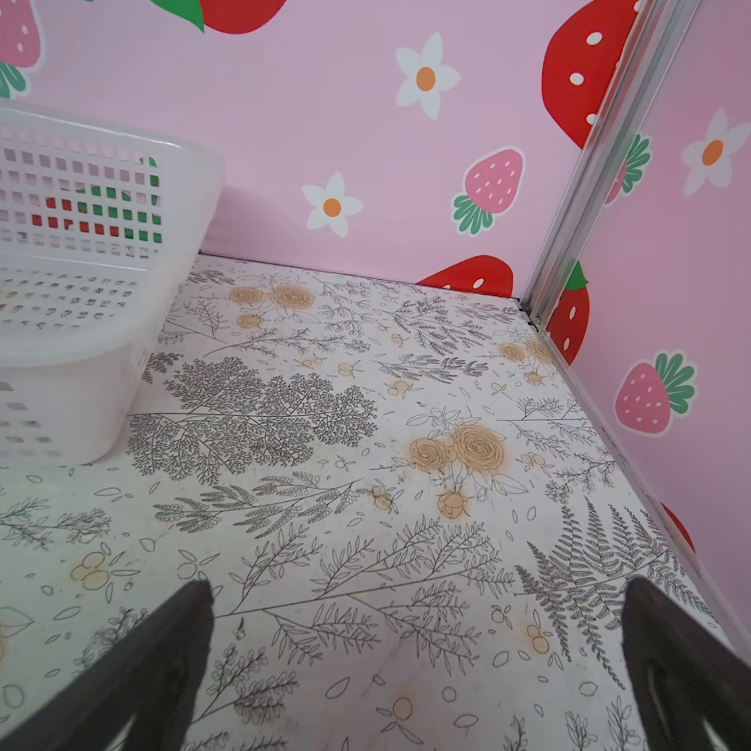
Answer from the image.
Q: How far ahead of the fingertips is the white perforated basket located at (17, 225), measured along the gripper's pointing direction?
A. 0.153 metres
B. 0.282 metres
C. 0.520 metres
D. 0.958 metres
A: B. 0.282 metres
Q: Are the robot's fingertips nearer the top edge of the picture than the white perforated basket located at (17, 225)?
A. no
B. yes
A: A. no
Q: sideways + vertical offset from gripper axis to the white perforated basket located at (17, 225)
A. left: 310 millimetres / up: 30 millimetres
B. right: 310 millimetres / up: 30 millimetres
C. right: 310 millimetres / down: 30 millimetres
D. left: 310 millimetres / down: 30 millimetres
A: A. left: 310 millimetres / up: 30 millimetres
